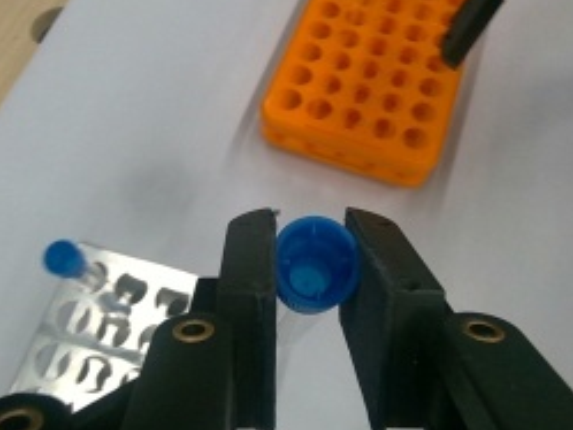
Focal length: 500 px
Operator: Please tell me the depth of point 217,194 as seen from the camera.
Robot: about 14.6 inches
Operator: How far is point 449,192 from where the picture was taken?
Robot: about 14.9 inches
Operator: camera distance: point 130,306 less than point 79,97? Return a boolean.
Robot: true
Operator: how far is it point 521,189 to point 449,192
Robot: about 2.1 inches
